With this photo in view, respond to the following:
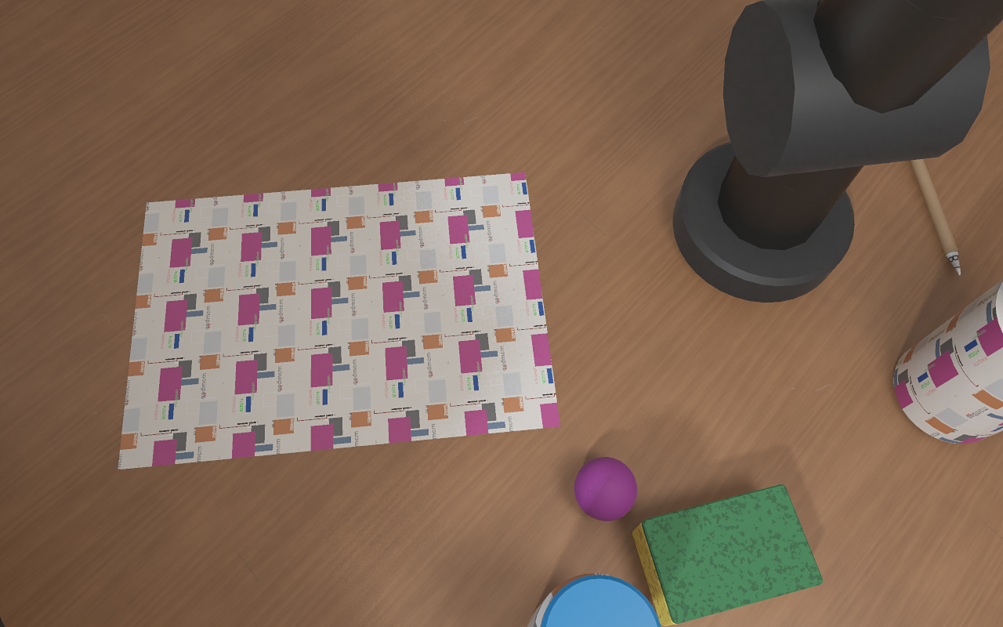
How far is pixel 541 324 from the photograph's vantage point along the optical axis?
0.551m

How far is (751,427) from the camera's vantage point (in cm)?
52.1

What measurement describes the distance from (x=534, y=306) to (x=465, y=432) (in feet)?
0.350

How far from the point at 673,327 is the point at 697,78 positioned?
0.235 metres

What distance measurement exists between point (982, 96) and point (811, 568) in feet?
0.907

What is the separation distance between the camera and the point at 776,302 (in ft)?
1.825

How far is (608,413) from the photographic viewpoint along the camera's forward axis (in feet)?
1.720

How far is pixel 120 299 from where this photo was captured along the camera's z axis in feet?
1.827

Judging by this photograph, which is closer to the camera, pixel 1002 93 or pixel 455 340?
pixel 455 340

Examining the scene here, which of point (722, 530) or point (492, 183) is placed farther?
point (492, 183)

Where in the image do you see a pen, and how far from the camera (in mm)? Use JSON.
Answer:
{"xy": [936, 212], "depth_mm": 584}

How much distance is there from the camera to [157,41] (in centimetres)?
66.0

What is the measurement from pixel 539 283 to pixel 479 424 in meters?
0.117

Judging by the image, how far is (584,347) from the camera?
544 millimetres

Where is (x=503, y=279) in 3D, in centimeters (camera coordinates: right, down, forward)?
(0.1, -2.5, 56.6)

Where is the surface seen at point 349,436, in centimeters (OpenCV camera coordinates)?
(-10.3, 8.3, 51.6)

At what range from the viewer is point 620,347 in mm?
545
